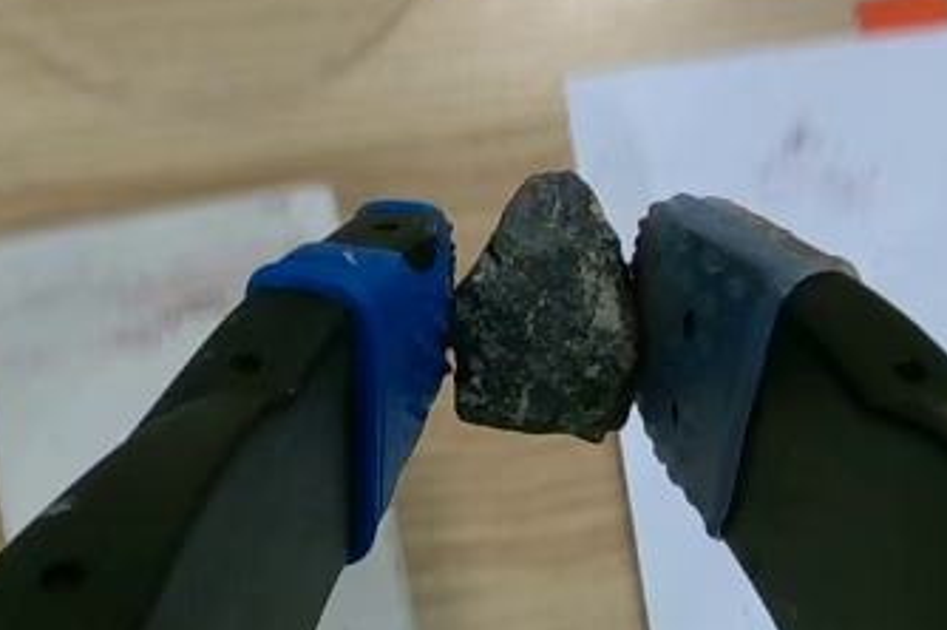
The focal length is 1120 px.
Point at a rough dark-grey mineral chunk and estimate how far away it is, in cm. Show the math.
Pixel: (545, 307)
Opposite edges: (544, 174), (544, 432)
Apparent span = 432 − 174 = 258 px
True span ≈ 3.1 cm
Distance = focal length × true span / apparent span = 1120 × 3.1 / 258 = 13.5 cm
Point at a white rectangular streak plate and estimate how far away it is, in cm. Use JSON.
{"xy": [140, 330], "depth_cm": 17.5}
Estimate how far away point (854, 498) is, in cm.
9.6
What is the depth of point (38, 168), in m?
0.19
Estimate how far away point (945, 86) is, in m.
0.20
